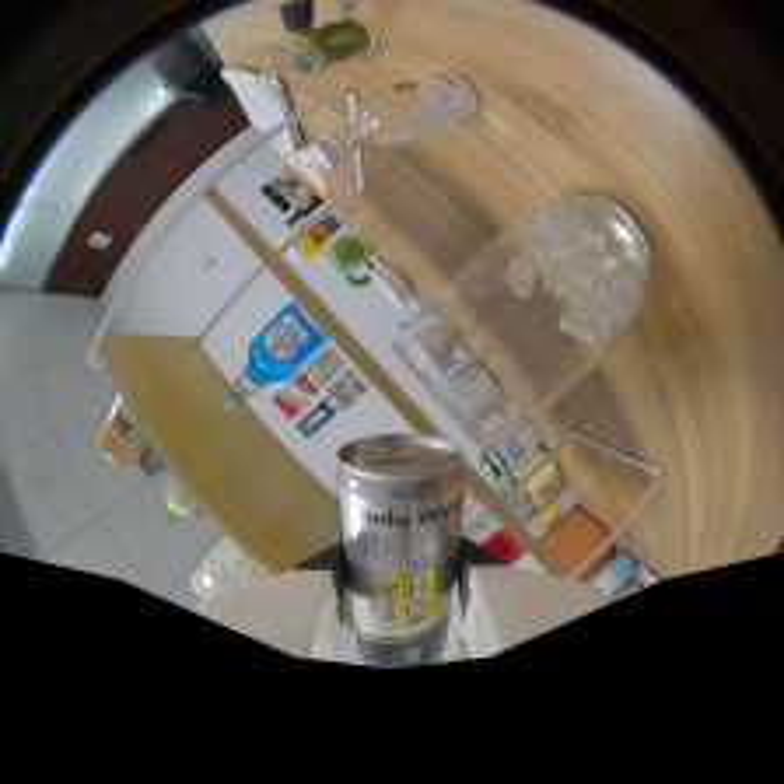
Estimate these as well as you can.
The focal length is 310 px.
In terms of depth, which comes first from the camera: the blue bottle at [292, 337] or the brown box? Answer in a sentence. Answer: In the comparison between the blue bottle at [292, 337] and the brown box, the closer to the camera is the blue bottle.
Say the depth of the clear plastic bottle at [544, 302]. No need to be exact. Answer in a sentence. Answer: From where the picture was taken, the clear plastic bottle at [544, 302] is about 90mm away.
